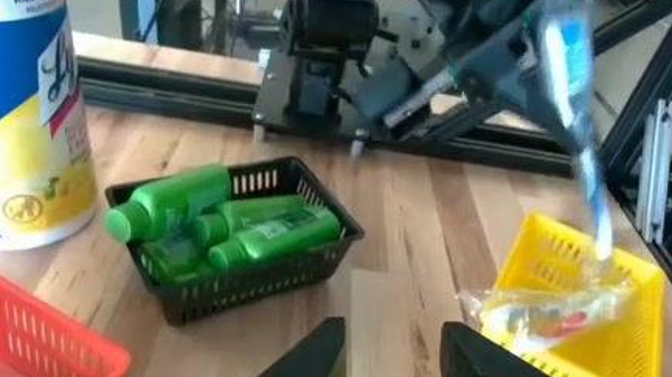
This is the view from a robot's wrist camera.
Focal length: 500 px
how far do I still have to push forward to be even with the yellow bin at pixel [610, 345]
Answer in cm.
25.0 cm
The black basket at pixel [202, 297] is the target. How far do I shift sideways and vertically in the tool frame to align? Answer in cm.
Left: 10.7 cm; down: 7.7 cm
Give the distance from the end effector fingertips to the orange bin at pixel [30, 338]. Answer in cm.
26.0 cm
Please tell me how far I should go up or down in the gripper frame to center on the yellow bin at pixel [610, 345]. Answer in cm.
Down: 13.8 cm
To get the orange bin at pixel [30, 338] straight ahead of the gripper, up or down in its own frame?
Down
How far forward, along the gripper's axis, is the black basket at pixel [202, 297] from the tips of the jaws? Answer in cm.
20.4 cm
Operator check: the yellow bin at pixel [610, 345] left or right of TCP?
Right
